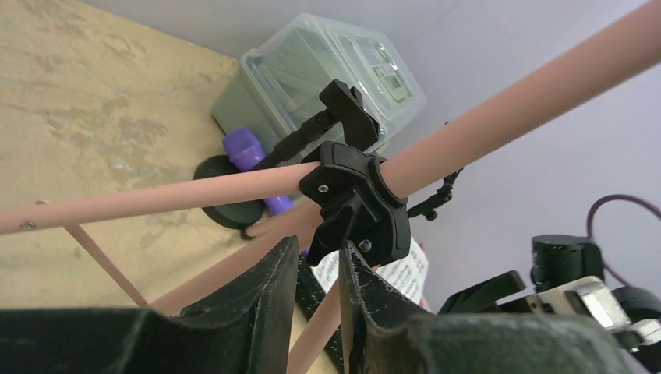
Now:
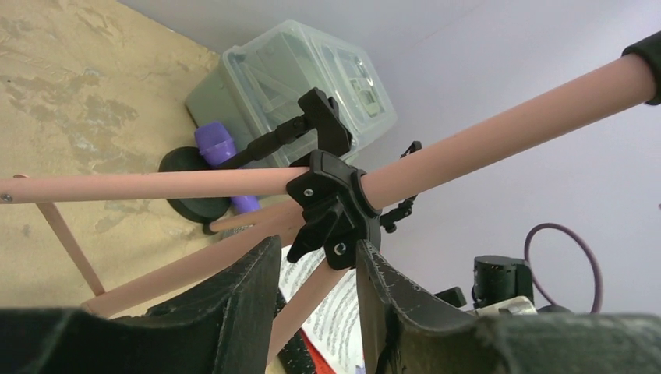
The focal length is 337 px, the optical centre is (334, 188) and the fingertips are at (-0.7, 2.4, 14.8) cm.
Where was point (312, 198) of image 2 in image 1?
[328, 194]
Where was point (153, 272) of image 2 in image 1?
[191, 280]
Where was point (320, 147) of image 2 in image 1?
[347, 140]
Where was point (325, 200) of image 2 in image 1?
[342, 195]
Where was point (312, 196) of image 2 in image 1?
[328, 192]
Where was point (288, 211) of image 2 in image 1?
[309, 209]
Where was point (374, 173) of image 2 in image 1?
[394, 159]
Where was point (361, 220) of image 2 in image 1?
[385, 212]
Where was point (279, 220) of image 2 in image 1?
[300, 220]
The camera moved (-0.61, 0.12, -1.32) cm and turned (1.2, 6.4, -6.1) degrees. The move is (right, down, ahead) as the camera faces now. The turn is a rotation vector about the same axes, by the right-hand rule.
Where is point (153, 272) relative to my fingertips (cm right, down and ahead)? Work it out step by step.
Match in image 1: (191, 280)
Lens distortion: small
With the camera's turn undone = (191, 280) rotated by (-1.2, -6.4, 6.1) degrees = (133, 274)
Parallax in x = 133 - 153 = -20 px
Pixels from centre = 133 - 334 = -201 px
Depth = (focal length × move right - pixels from centre × move ahead) / parallax = (337 × (-0.61) - (-201) × (-1.32)) / (-20) = (-205.57 - 265.32) / (-20) = -470.89 / (-20) = 23.5 cm
Right of the camera = (x - centre x) × depth / focal length = (153 - 334) × 23.5 / 337 = -12.6 cm
Down from the camera = (y - centre y) × depth / focal length = (272 - 188) × 23.5 / 337 = 5.9 cm
Offset = (right, down, depth) - fingertips = (-12.6, 5.9, 23.5) - (-0.7, 2.4, 14.8) = (-11.9, 3.5, 8.7) cm
Would closing now pinch that exact spot? no
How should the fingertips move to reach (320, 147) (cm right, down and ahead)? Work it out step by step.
Match in image 1: (347, 140)
Lens distortion: small
With the camera's turn undone = (347, 140) rotated by (-1.2, -6.4, 6.1) degrees = (314, 147)
Parallax in x = 314 - 320 = -6 px, too small to triangulate
Estimated depth ≈ 37.0 cm
Right of the camera = (x - centre x) × depth / focal length = (320 - 334) × 37.0 / 337 = -1.5 cm
Down from the camera = (y - centre y) × depth / focal length = (147 - 188) × 37.0 / 337 = -4.5 cm
Offset = (right, down, depth) - fingertips = (-1.5, -4.5, 37.0) - (-0.7, 2.4, 14.8) = (-0.8, -6.9, 22.2) cm
Would closing now pinch that exact spot? no
